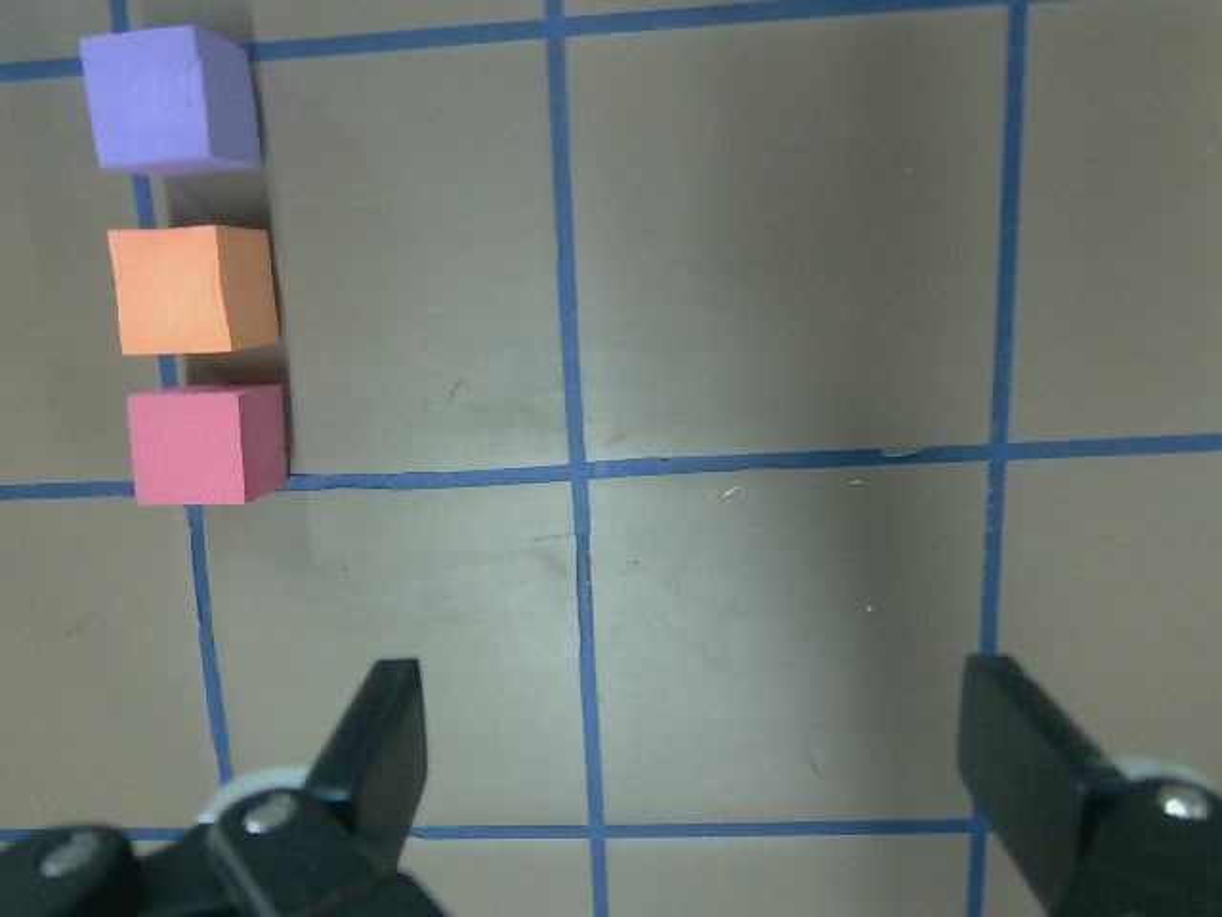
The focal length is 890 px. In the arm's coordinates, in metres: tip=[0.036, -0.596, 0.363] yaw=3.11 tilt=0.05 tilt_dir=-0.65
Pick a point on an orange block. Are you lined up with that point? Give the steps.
Orange block: pixel (193, 287)
Where the gripper would land: (687, 412)
Offset right in the image: about -0.250 m
Offset up in the image: about 0.073 m
Image right, in the arm's axes = (cos(yaw), sin(yaw)) = (cos(3.11), sin(3.11)) = (-1.000, 0.032)
Image up, in the arm's axes = (-sin(yaw), cos(yaw)) = (-0.032, -1.000)
Move = offset right * image right + offset up * image up = -0.250 * (-1.000, 0.032) + 0.073 * (-0.032, -1.000) = (0.248, -0.081) m
Goal = tip + move = (0.036, -0.596) + (0.248, -0.081) = (0.284, -0.677) m
Distance to move = sqrt(0.248^2 + (-0.081)^2) = 0.261 m
Lined up (within 0.02 m)? 0.261 >= 0.02, so no
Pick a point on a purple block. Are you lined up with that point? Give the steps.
Purple block: pixel (172, 94)
Where the gripper would land: (687, 412)
Offset right in the image: about -0.248 m
Offset up in the image: about 0.166 m
Image right, in the arm's axes = (cos(yaw), sin(yaw)) = (cos(3.11), sin(3.11)) = (-1.000, 0.032)
Image up, in the arm's axes = (-sin(yaw), cos(yaw)) = (-0.032, -1.000)
Move = offset right * image right + offset up * image up = -0.248 * (-1.000, 0.032) + 0.166 * (-0.032, -1.000) = (0.243, -0.174) m
Goal = tip + move = (0.036, -0.596) + (0.243, -0.174) = (0.279, -0.770) m
Distance to move = sqrt(0.243^2 + (-0.174)^2) = 0.299 m
Lined up (within 0.02 m)? 0.299 >= 0.02, so no
